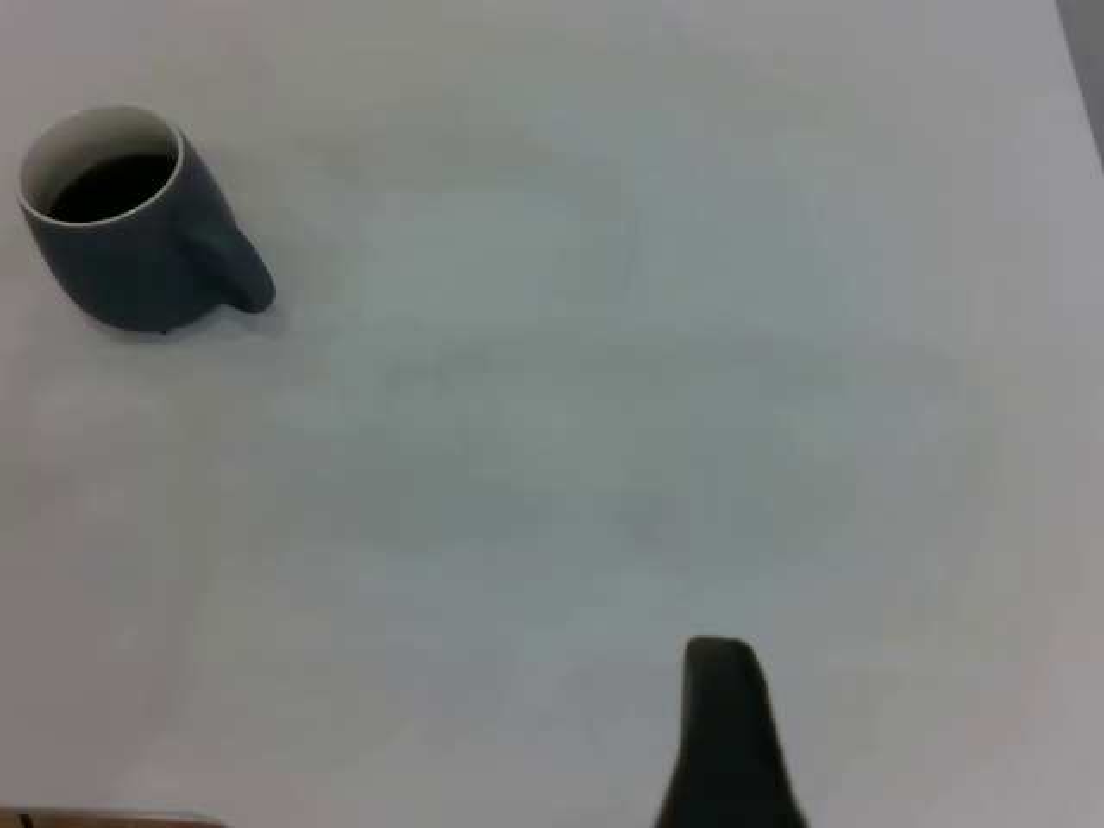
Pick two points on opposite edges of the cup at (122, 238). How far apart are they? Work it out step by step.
Physical size ≈ 9.1 cm
Edge pixels: (57, 277), (214, 184)
Size in pixels = sqrt((214 - 57)^2 + (277 - 184)^2) = 182 px
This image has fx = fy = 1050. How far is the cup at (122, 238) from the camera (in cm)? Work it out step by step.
Depth = focal length * physical size / size in pixels = 1050 * 9.1 / 182 = 52.5 cm
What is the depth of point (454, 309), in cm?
57.5
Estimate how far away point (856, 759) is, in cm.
46.1
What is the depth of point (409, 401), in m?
0.547
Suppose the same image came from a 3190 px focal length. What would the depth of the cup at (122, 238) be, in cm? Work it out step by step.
Depth = focal length * physical size / size in pixels = 3190 * 9.1 / 182 = 159.5 cm
